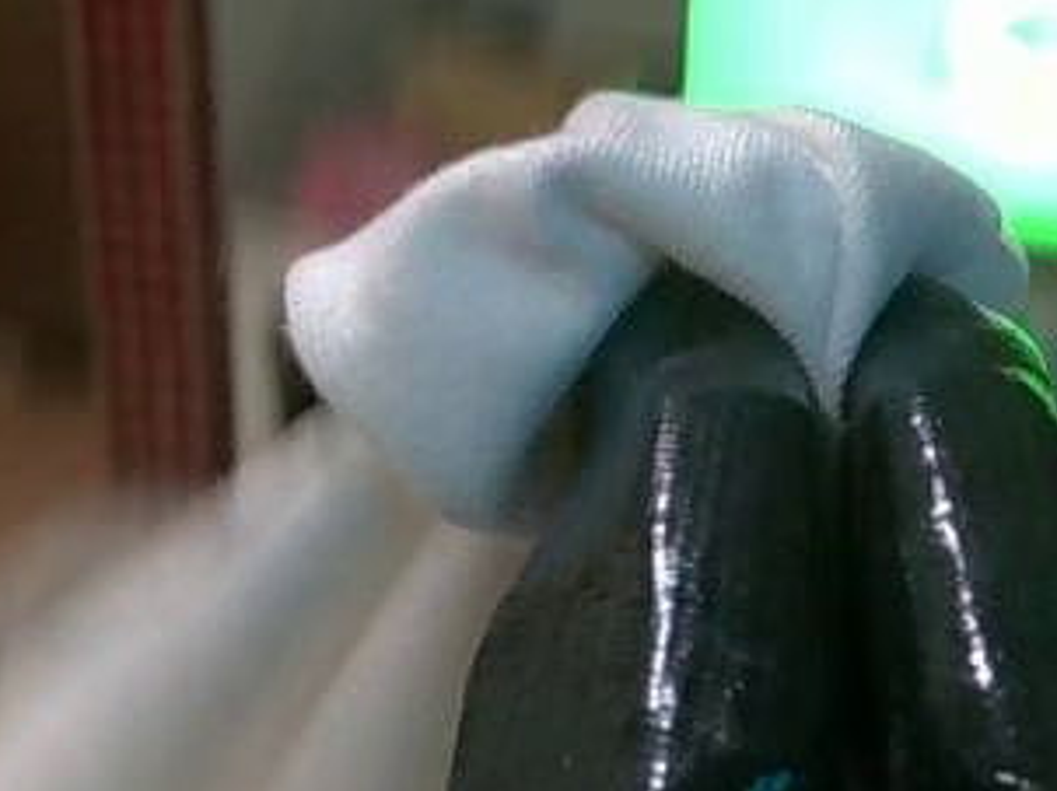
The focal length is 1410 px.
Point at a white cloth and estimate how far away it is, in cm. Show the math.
Position in the image: (449, 323)
Edges: (359, 423), (919, 150)
Span in the image = √((919 − 359)² + (423 − 150)²) = 623 px
Real span ≈ 4.3 cm
Distance = focal length × real span ÷ span in the image = 1410 × 4.3 ÷ 623 = 9.7 cm
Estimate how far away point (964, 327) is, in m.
0.080
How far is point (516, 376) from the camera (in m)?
0.092
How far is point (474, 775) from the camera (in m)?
0.064
